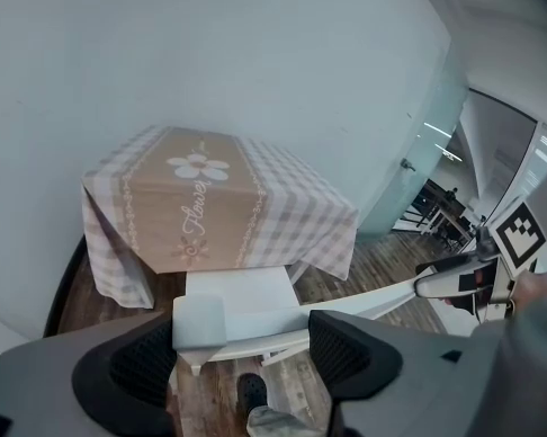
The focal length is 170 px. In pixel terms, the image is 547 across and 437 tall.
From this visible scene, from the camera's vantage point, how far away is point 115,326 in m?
0.044

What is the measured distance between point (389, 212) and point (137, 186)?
2253 mm

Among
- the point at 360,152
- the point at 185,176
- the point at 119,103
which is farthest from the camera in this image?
the point at 360,152

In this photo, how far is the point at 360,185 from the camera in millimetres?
1527

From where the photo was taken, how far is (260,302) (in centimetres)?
52.2

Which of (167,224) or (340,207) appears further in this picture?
(340,207)

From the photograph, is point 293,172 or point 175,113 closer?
point 293,172

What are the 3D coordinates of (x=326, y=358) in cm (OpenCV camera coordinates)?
(2.8, 6.7, 6.8)

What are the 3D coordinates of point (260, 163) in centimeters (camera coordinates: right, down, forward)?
(-4.2, -19.2, 58.5)

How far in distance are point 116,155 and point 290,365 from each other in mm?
1142

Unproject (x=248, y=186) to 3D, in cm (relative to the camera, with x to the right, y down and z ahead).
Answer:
(-6.1, -8.0, 41.3)

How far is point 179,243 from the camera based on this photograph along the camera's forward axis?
40.8 cm

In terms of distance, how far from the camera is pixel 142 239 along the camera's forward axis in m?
0.354

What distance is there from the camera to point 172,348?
6.0 cm

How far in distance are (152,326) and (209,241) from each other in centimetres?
40.7

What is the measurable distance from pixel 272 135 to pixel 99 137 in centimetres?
98.2

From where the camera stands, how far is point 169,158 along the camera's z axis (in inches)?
15.93

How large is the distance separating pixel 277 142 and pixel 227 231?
775 millimetres

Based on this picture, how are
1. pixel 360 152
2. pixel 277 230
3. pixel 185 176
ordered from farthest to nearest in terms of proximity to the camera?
pixel 360 152 → pixel 277 230 → pixel 185 176

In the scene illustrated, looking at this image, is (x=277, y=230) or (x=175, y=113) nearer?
(x=277, y=230)

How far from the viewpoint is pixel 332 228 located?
1.967 ft

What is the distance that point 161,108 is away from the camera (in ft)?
2.172

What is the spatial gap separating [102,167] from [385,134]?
1762mm
